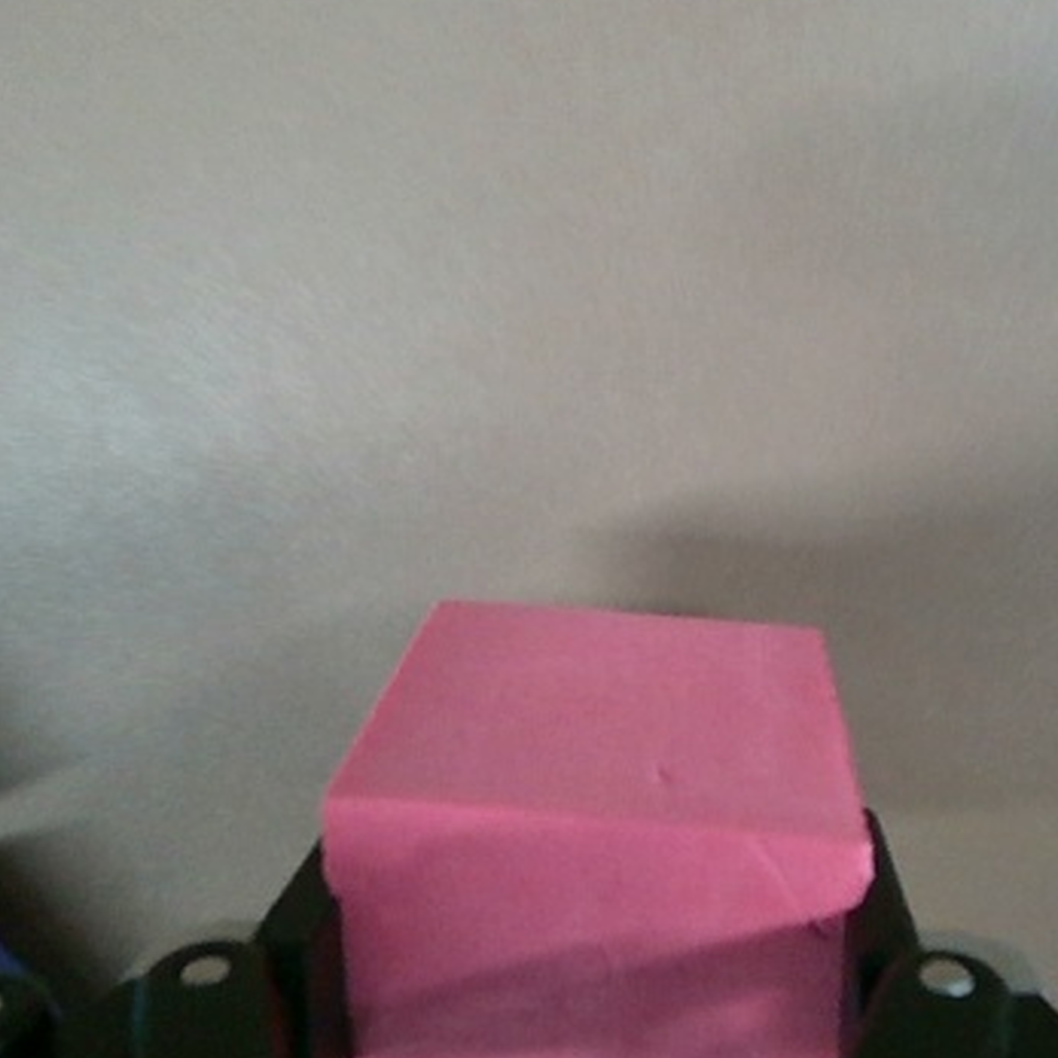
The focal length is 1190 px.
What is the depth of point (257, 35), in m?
0.22
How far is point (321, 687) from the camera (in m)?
0.24
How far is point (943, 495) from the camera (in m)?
0.23
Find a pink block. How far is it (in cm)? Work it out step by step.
Pixel: (599, 861)
Opposite edges: (333, 888), (864, 888)
Apparent span = 864 − 333 = 531 px
Real span ≈ 6.0 cm
Depth = focal length × real span ÷ apparent span = 1190 × 6.0 ÷ 531 = 13.4 cm
